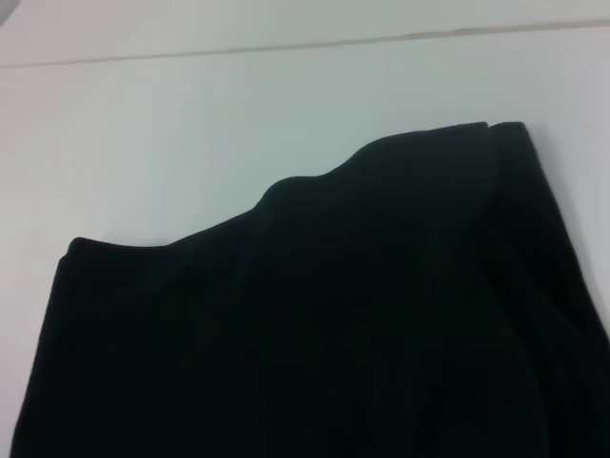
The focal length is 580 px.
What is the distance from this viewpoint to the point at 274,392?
0.240m

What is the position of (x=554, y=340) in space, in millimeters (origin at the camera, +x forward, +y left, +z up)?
(215, -90, -40)

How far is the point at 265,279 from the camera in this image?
26.8cm

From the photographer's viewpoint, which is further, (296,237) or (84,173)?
(84,173)

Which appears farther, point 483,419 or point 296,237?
point 296,237

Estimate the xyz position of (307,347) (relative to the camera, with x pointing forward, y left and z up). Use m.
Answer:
(0.245, 0.001, -0.050)

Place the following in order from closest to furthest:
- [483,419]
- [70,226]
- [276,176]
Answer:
[483,419], [276,176], [70,226]

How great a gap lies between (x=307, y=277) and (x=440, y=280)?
5.9 centimetres

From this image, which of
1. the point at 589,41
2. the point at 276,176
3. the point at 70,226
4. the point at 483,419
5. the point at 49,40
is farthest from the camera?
the point at 49,40

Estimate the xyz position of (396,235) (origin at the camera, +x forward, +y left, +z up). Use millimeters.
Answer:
(258, -38, -2)

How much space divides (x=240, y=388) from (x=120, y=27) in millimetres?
417

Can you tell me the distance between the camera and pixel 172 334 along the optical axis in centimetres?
27.4

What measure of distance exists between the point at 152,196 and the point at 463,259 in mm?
217

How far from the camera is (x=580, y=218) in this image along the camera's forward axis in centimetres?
23.9

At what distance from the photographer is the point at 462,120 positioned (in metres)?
0.295

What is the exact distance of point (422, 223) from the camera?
0.255 metres

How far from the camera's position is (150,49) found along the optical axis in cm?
49.0

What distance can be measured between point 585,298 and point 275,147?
0.635 ft

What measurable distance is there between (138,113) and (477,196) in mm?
288

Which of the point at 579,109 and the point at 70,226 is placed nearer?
the point at 579,109

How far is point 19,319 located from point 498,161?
30.0cm

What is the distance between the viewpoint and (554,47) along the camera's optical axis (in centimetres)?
29.5

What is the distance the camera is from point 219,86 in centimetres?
41.2
